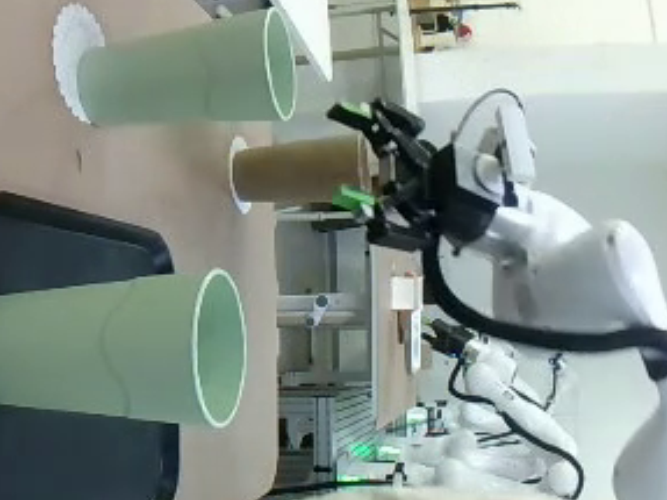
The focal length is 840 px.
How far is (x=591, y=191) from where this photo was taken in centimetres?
416.4

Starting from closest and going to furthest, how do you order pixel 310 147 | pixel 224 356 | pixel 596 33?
pixel 224 356 → pixel 310 147 → pixel 596 33

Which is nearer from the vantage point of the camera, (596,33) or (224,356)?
(224,356)

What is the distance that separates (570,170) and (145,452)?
376.2 cm

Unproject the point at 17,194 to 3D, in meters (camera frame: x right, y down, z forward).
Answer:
(-0.210, -0.041, 0.540)

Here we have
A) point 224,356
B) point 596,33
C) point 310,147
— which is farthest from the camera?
point 596,33

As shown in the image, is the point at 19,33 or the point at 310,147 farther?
the point at 310,147

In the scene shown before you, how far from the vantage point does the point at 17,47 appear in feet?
1.77

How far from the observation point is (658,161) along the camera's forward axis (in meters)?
4.08

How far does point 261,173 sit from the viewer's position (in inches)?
40.09

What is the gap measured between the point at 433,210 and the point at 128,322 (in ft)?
1.39

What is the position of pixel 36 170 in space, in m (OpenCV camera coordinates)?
(-0.206, -0.059, 0.565)

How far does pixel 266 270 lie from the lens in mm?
1193

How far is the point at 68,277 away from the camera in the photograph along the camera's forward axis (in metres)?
0.60

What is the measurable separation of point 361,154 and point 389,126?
157 millimetres

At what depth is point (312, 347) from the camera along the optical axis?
9.801ft

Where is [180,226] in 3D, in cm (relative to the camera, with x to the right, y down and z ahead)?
(-15.5, -2.5, 85.2)

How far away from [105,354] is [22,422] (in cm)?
14.7

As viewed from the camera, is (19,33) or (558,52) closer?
(19,33)

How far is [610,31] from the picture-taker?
3563 millimetres

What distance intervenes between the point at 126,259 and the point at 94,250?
0.200 ft

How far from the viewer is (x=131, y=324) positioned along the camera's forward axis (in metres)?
0.43

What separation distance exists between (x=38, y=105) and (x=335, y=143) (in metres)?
0.49
